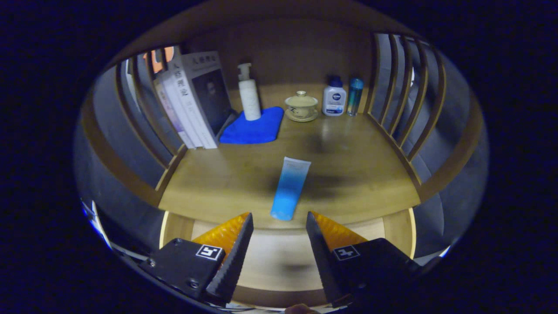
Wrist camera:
Give me the depth of the blue cloth at x=255, y=126.
=> 31.7 cm.
Please estimate how far point x=322, y=104 lies from the white pump bottle at x=249, y=93.
=> 20.2 cm.
At what distance from the camera does the white lotion bottle at x=334, y=98 appear?
=> 31.6 cm.
Need depth of the slim teal bottle at x=355, y=97 from the camera.
=> 32.1 cm.
From where this photo was taken, how far away is the countertop stand leaning books at x=192, y=100?
=> 20.1 cm.
Is the separation between the wooden countertop at x=357, y=174 and the camera under 30 cm? (yes/no)
=> Yes.
